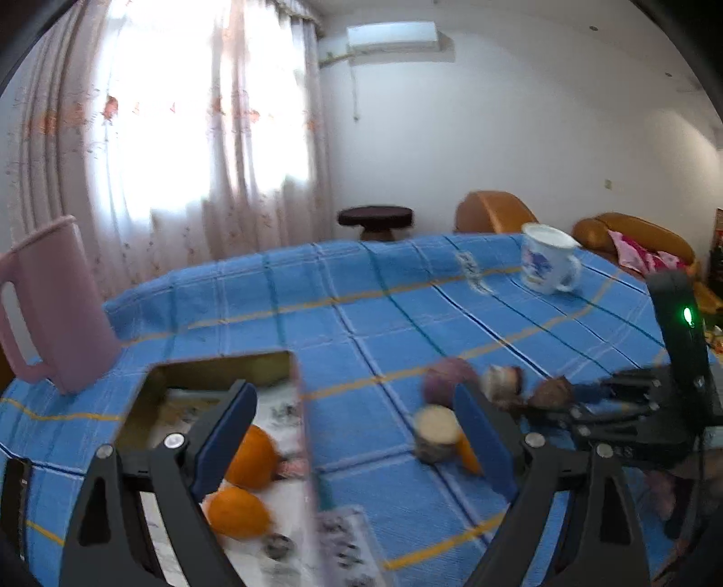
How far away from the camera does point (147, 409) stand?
179 mm

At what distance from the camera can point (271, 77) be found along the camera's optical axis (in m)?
1.308

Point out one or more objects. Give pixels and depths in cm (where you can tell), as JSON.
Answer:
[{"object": "dark stool", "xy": [375, 219], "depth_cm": 195.7}, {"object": "pink jug", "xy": [59, 307]}]

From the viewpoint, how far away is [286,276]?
0.383 meters

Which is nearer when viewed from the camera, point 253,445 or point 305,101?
point 253,445

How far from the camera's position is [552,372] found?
0.224m

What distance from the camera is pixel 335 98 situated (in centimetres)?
198.2

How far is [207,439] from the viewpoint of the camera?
0.228 feet

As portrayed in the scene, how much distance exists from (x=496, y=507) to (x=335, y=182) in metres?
2.610

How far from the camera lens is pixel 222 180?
1125 mm

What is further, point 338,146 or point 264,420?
point 338,146

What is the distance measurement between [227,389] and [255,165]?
156.0 cm

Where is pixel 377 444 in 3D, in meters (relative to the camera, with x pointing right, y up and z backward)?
(0.018, -0.101, -0.187)

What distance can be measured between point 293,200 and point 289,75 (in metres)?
1.029

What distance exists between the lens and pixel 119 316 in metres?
0.329

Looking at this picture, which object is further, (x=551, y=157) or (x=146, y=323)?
(x=551, y=157)

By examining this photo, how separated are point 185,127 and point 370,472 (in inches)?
54.86

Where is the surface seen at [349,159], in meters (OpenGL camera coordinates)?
(-0.044, 1.363, -2.262)
